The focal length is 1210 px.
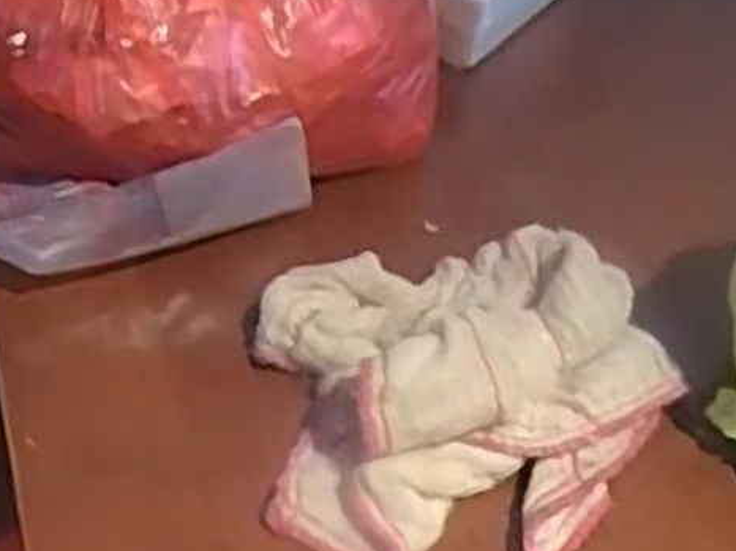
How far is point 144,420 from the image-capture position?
1.546 feet

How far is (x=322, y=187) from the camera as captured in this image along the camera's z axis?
0.59 metres

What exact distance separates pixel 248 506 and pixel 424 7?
0.25 m

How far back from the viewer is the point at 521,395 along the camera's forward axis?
1.499ft

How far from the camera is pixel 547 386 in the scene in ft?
1.54

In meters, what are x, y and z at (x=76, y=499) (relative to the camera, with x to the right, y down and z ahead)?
(-0.105, 0.081, 0.439)

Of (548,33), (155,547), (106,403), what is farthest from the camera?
(548,33)

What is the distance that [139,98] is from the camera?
1.598ft

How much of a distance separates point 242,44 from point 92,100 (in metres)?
0.07

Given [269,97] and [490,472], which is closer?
[490,472]

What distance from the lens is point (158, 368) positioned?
0.51m

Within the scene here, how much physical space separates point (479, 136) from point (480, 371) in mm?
236

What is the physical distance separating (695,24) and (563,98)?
4.87 inches

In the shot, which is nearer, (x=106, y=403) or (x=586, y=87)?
(x=106, y=403)

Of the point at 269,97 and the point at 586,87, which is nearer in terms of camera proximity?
the point at 269,97

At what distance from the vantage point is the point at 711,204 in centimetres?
72.0

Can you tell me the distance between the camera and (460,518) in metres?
0.45

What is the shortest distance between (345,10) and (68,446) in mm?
211

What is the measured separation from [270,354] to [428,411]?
3.11 inches

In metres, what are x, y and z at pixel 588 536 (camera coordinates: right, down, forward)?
(0.076, 0.090, 0.446)

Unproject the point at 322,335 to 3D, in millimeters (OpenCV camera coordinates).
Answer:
(-18, 24, 486)

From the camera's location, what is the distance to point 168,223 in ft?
1.69

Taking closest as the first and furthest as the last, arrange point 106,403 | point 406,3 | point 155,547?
1. point 155,547
2. point 106,403
3. point 406,3
